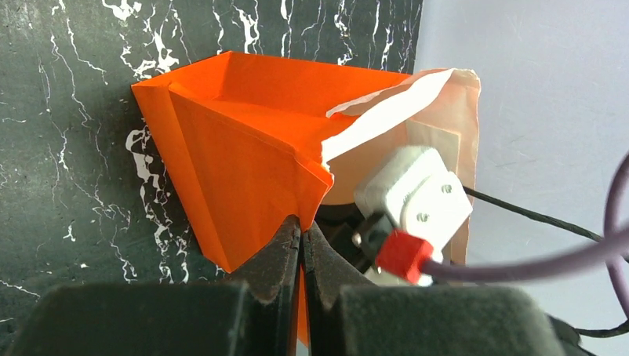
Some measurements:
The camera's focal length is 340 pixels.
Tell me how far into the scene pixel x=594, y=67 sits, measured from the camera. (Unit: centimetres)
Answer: Approx. 52.0 cm.
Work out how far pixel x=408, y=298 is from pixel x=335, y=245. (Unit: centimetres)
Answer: Approx. 17.6 cm.
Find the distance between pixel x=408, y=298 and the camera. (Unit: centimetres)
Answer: Approx. 3.3 cm.
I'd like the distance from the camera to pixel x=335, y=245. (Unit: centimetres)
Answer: Approx. 20.6 cm.
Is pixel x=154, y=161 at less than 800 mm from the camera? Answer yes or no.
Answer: Yes.
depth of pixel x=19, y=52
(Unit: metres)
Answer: Approx. 0.233 m.
